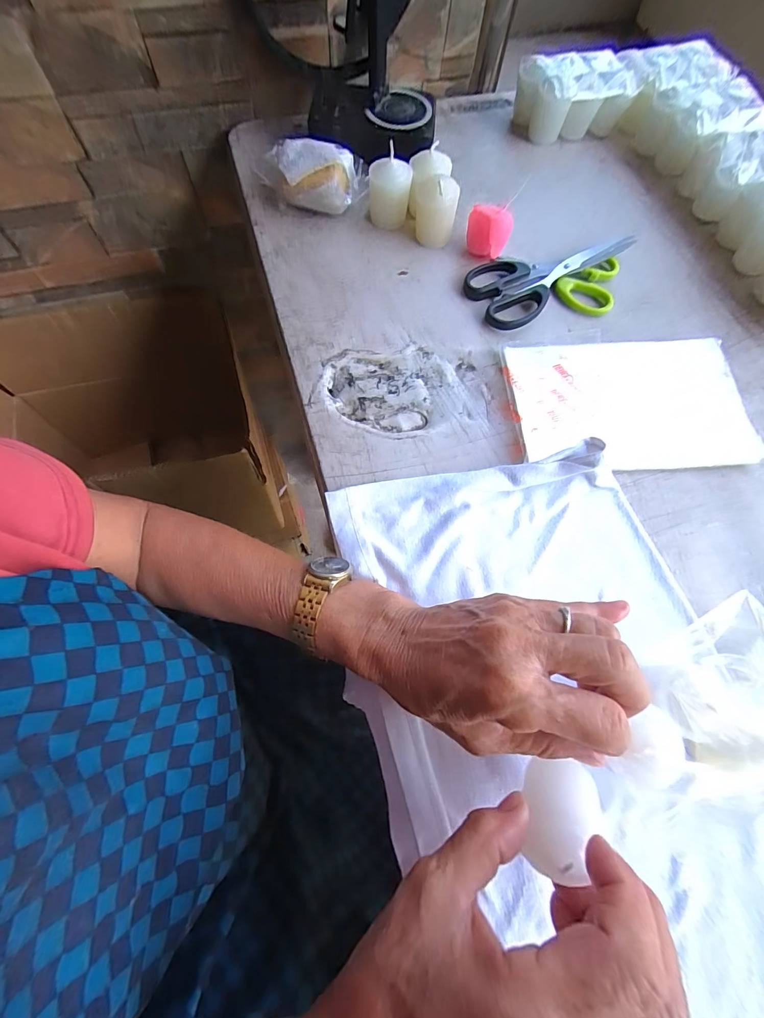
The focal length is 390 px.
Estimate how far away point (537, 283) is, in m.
0.349
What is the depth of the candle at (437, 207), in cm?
35.3
